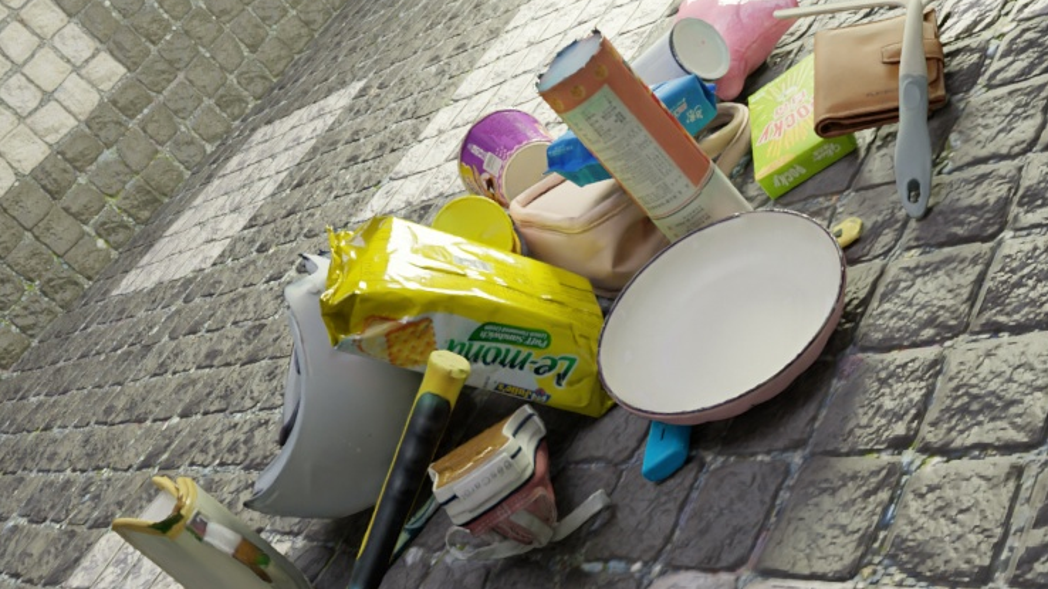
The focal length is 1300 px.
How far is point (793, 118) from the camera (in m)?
1.11
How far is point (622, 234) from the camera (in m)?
1.14
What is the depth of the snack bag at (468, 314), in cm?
102.8
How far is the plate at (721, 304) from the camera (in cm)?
91.9
